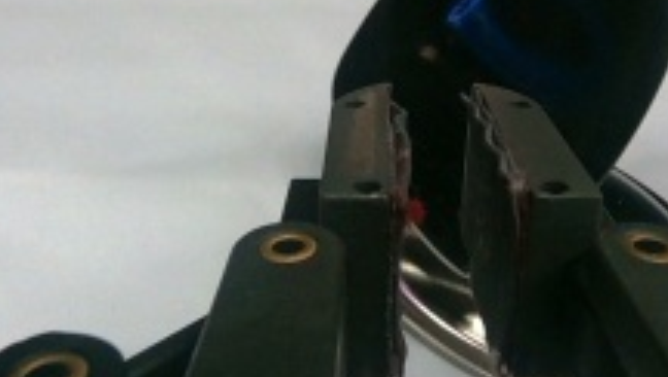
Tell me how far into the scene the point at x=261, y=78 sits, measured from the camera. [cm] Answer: Estimated at 28.8 cm.
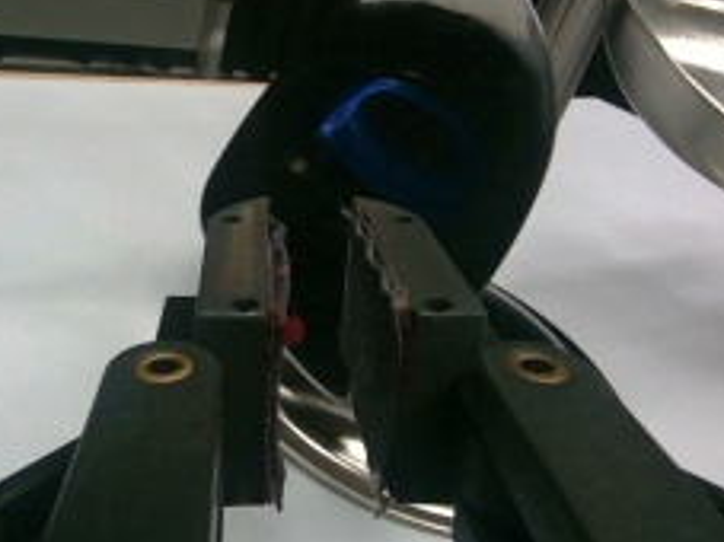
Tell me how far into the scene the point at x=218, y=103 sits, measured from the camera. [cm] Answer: Estimated at 39.8 cm.
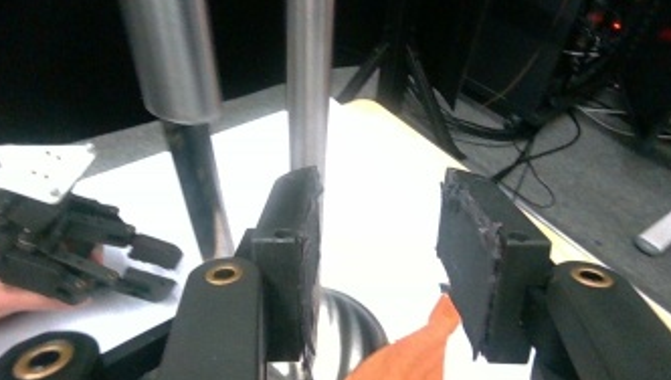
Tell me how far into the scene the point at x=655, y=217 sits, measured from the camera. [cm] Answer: Estimated at 138.7 cm.
